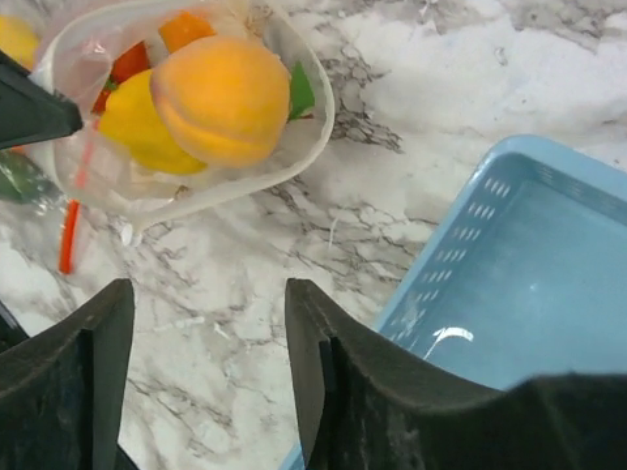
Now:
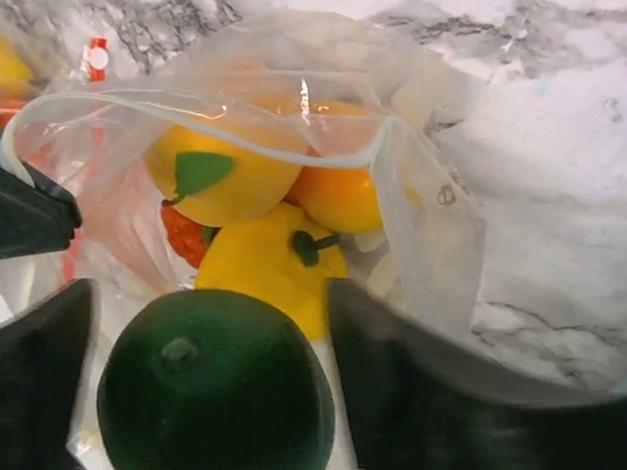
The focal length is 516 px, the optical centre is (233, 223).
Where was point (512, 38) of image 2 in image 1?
[427, 3]
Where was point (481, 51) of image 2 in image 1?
[404, 15]
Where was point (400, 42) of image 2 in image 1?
[343, 11]
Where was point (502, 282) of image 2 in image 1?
[419, 202]
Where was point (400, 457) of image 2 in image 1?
on the gripper
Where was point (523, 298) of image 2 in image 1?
[435, 214]
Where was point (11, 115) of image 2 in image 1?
hidden
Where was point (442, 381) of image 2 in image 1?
on the gripper
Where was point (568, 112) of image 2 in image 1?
[469, 60]
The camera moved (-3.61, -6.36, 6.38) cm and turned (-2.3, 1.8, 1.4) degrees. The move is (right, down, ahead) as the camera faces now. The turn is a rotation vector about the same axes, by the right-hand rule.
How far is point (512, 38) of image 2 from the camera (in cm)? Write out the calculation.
Match in image 1: (427, 3)
Lens distortion: small
Without the rotation = (427, 3) rotated by (2.3, -1.8, -1.4) degrees = (406, -24)
Disparity in x = 406 - 512 = -106 px
Pixels from centre = 406 - 233 = 173 px
Depth = (focal length * move right - pixels from centre * move ahead) / disparity = (516 * (-3.61) - 173 * 6.38) / (-106) = (-1862.76 - 1103.74) / (-106) = -2966.5 / (-106) = 28.0 cm
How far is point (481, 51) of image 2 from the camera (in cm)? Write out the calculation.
Match in image 1: (404, 15)
Lens distortion: small
Without the rotation = (404, 15) rotated by (2.3, -1.8, -1.4) degrees = (384, -11)
Disparity in x = 384 - 481 = -97 px
Pixels from centre = 384 - 233 = 151 px
Depth = (focal length * move right - pixels from centre * move ahead) / disparity = (516 * (-3.61) - 151 * 6.38) / (-97) = (-1862.76 - 963.38) / (-97) = -2826.14 / (-97) = 29.1 cm
